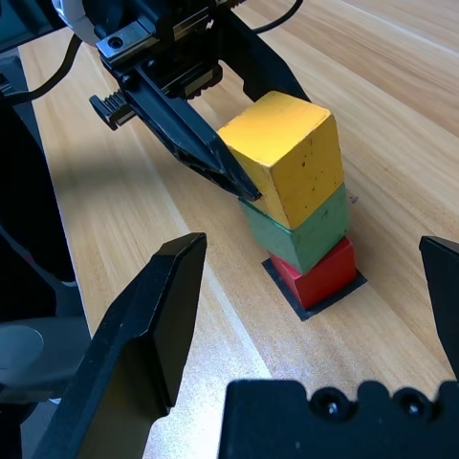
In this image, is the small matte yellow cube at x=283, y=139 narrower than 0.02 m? No
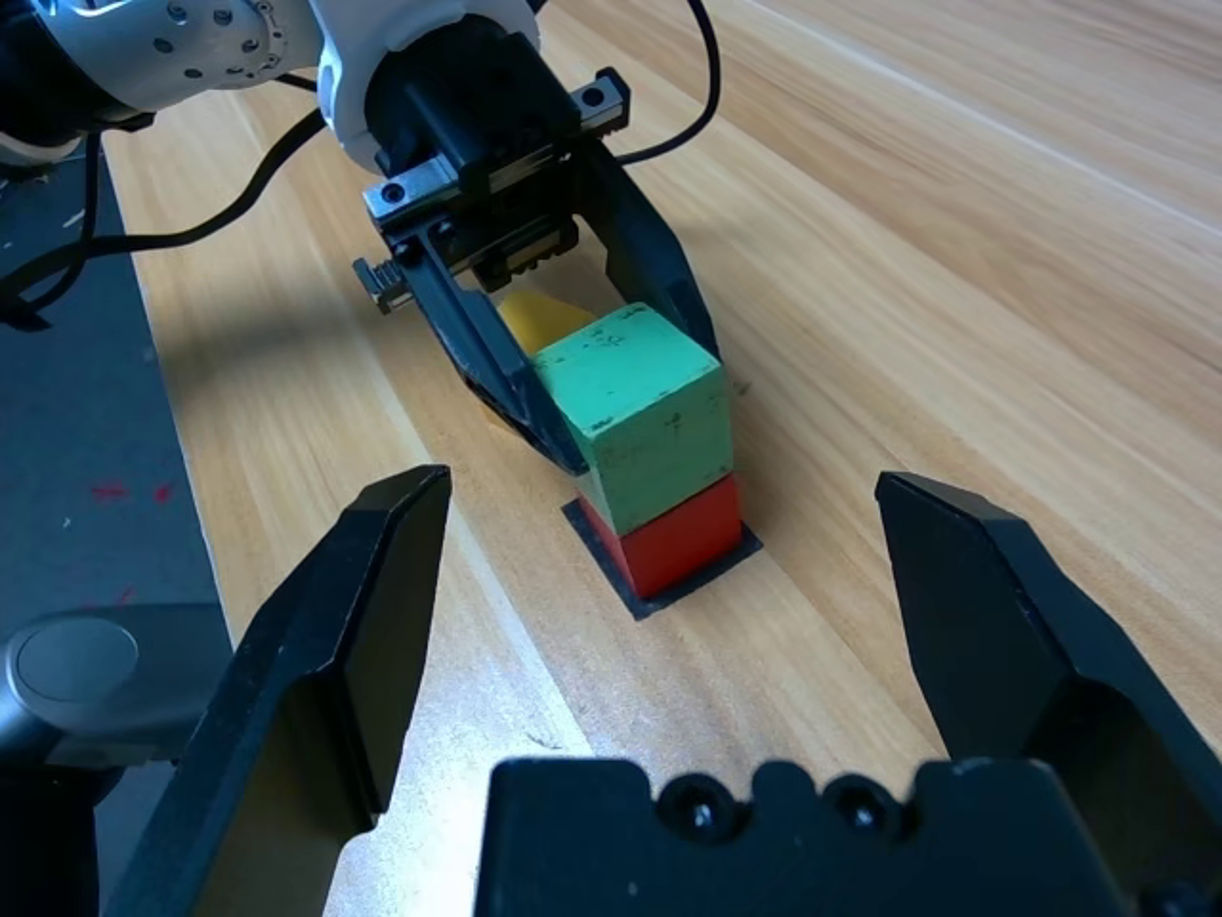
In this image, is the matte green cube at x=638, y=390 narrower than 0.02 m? No
